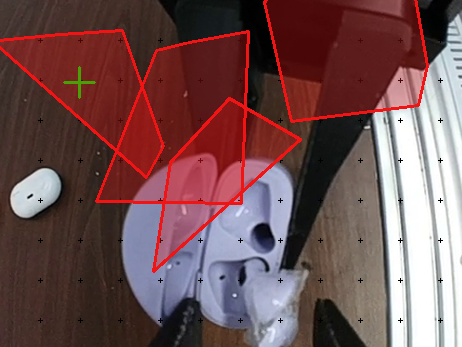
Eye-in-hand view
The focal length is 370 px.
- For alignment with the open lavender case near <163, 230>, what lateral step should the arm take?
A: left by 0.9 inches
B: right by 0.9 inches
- A
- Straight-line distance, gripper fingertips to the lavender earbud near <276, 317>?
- 0.9 inches
